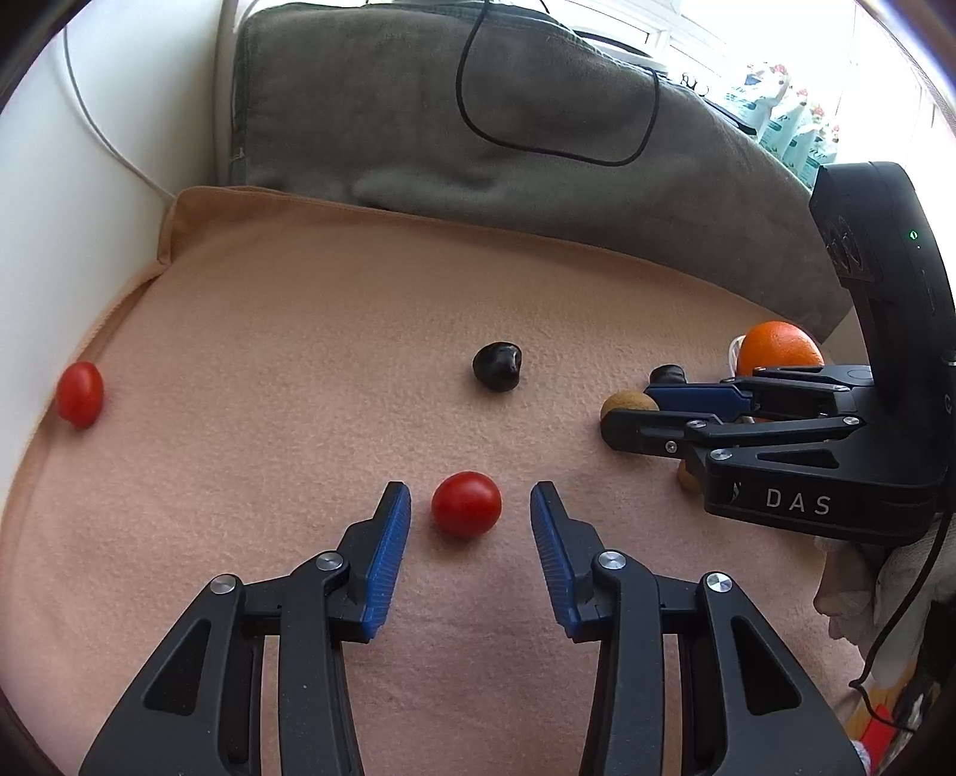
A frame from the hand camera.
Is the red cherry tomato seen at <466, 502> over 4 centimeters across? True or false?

False.

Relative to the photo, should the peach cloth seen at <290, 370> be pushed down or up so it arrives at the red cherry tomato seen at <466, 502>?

Down.

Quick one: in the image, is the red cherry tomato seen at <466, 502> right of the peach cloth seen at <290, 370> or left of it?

Right.

